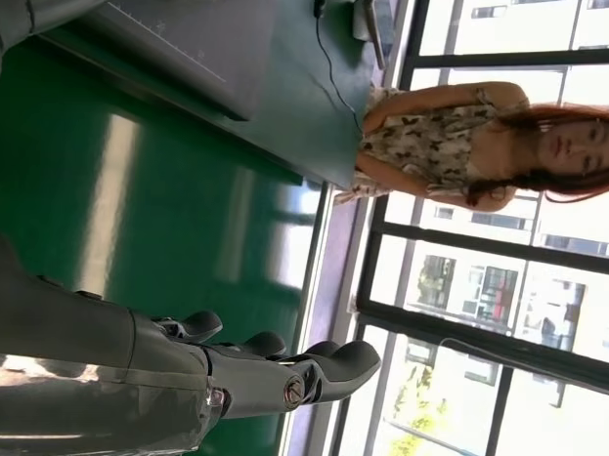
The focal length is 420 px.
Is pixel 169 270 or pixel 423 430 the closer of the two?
pixel 169 270

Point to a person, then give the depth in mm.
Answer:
(479, 141), 1149 mm

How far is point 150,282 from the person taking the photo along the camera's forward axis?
0.445 m

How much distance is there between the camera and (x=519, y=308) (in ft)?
8.715

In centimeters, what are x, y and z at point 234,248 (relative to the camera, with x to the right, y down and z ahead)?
(-9.7, 2.8, 57.1)

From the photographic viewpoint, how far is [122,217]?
15.57 inches

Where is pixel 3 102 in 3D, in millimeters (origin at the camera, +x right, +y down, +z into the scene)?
(-216, -91, 283)

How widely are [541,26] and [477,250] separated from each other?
1440 mm

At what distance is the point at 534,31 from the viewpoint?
2.766 metres

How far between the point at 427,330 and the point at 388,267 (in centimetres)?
50.1

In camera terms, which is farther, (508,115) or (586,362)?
(586,362)

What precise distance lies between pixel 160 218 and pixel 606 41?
303.2cm

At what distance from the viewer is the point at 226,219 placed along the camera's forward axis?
54.3cm

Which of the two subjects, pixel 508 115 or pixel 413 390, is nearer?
pixel 508 115

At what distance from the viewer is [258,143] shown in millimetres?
498

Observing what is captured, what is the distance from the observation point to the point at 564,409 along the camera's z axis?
2479 mm

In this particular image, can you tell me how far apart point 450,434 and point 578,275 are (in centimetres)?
124.1

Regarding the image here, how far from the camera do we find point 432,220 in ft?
9.661
